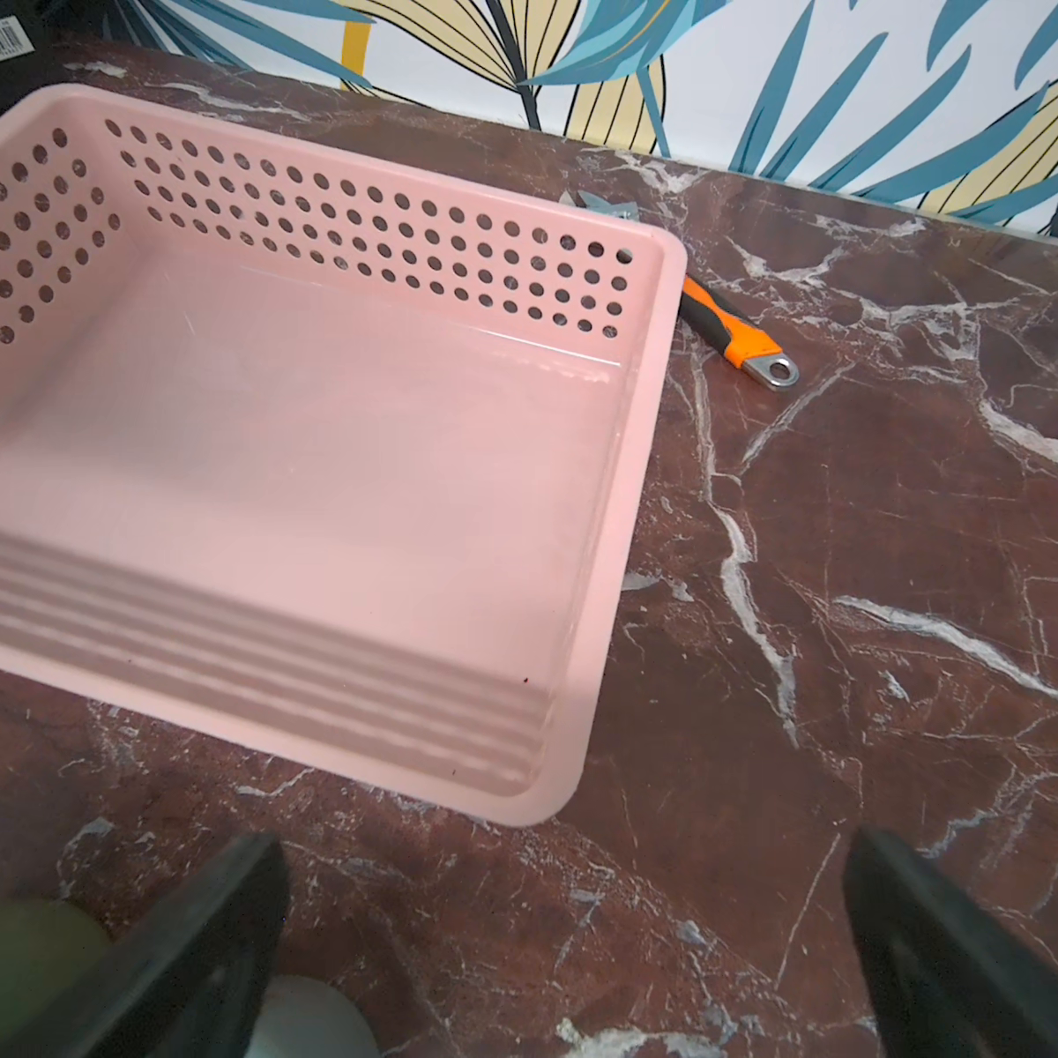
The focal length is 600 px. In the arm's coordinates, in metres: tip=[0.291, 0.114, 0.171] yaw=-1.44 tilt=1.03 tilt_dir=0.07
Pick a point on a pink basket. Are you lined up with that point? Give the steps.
Pink basket: at (228, 468)
Where the gripper would land, going straight down: (527, 900)
Offset right in the image ≈ -0.159 m
Offset up in the image ≈ 0.175 m
Image right, in the arm's axes = (cos(yaw), sin(yaw)) = (cos(-1.44), sin(-1.44)) = (0.130, -0.991)
Image up, in the arm's axes = (-sin(yaw), cos(yaw)) = (0.991, 0.130)
Move = offset right * image right + offset up * image up = -0.159 * (0.130, -0.991) + 0.175 * (0.991, 0.130) = (0.153, 0.180) m
Goal = tip + move = (0.291, 0.114) + (0.153, 0.180) = (0.444, 0.294) m
Length of the move = sqrt(0.153^2 + 0.180^2) = 0.236 m
Lined up (within 0.02 m)? 0.236 >= 0.02, so no
